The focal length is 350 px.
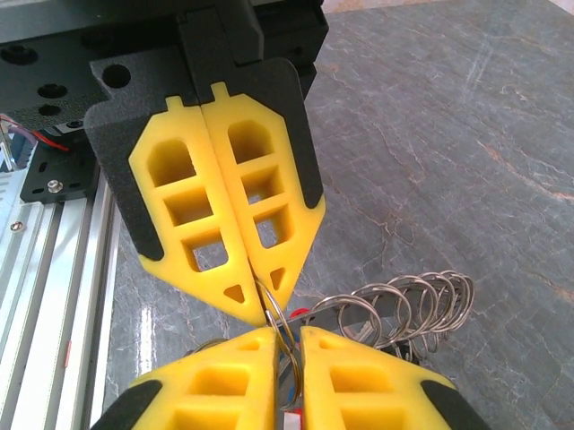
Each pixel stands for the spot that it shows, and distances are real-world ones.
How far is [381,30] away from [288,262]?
568mm

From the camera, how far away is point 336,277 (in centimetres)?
29.1

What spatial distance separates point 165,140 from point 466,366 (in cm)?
25.8

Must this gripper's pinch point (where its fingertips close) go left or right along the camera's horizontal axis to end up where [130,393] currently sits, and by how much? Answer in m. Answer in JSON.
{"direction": "left", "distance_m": 0.028}

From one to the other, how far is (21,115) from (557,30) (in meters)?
0.716

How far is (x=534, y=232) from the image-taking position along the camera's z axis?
1.032 ft

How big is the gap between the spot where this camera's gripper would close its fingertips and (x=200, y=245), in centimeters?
3.6

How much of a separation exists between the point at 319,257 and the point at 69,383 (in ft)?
0.682

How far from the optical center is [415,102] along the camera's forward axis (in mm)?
437

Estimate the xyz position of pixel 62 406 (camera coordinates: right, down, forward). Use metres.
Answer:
(-0.156, 0.133, 0.238)

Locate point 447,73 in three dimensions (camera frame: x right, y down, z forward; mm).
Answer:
(215, -189, 476)

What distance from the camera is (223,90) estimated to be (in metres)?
0.086

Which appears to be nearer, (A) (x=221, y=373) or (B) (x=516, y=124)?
(A) (x=221, y=373)

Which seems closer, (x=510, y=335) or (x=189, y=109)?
(x=189, y=109)

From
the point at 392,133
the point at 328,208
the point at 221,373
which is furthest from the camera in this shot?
the point at 392,133

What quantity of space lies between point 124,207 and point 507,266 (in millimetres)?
311

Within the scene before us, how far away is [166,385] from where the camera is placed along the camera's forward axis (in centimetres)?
6.3

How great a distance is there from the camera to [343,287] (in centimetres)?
28.6

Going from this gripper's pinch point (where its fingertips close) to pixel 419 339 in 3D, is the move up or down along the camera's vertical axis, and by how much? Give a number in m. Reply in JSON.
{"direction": "down", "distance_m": 0.059}

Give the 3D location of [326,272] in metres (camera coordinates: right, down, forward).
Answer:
(0.030, 0.051, 0.295)

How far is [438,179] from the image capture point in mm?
357

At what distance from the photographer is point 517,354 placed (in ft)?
0.822

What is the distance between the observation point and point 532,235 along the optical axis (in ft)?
1.026

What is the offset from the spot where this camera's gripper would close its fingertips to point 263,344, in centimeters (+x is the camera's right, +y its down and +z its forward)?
(-0.7, -0.5, -1.4)

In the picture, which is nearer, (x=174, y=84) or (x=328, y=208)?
(x=174, y=84)

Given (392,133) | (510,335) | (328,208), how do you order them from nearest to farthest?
(510,335) < (328,208) < (392,133)

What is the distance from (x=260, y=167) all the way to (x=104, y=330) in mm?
247
